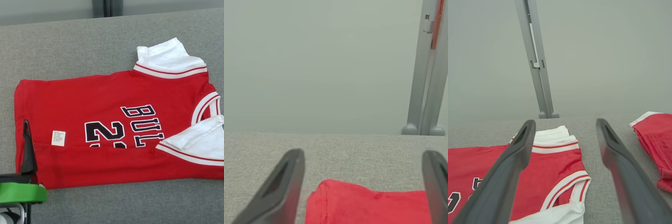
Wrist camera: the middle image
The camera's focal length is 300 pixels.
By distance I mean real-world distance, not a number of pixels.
I'm wondering how far point (331, 141) is from point (439, 79). Answer in a sentence.
Between point (439, 79) and point (331, 141), the distance is 39.0 cm.
Who is nearer to the camera, point (390, 167) or point (439, 79)? Answer in a sentence.
In this photo, of point (390, 167) and point (439, 79), the one closer to the camera is point (390, 167).
Which sits closer to the camera, point (384, 123) or point (331, 141), in this frame? Answer in a sentence.
For point (384, 123) versus point (331, 141), closer to the camera is point (331, 141).
Need depth of point (323, 91) from the camera. Answer in a sentence.
Looking through the camera, point (323, 91) is about 72.1 cm away.
How distant is point (294, 103) from point (390, 167)? Answer in a sentence.
A string stretched from point (390, 167) to point (294, 103) would measure 43.2 cm.
What's the camera depth reading for point (294, 103)? Answer in a sentence.
Looking through the camera, point (294, 103) is about 73.6 cm away.
